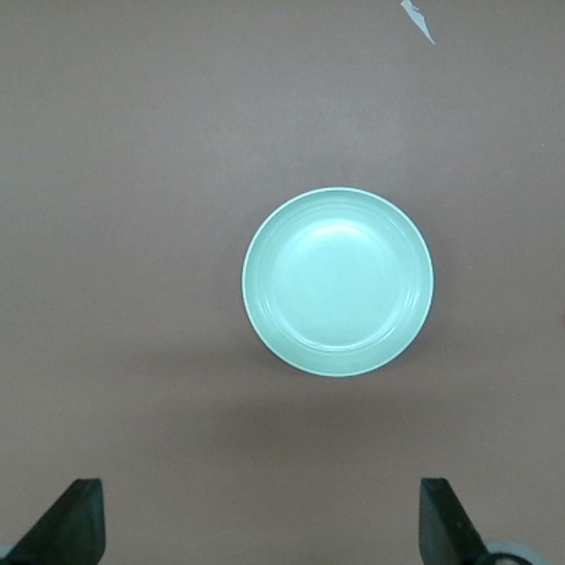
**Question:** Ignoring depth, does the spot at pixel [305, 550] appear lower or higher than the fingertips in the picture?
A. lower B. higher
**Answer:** A.

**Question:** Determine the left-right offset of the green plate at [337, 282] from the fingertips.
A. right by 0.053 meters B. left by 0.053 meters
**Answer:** A.

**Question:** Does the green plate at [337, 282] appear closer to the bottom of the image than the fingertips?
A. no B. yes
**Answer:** A.

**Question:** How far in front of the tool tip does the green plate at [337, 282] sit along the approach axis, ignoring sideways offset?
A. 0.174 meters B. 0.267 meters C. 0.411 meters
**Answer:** C.

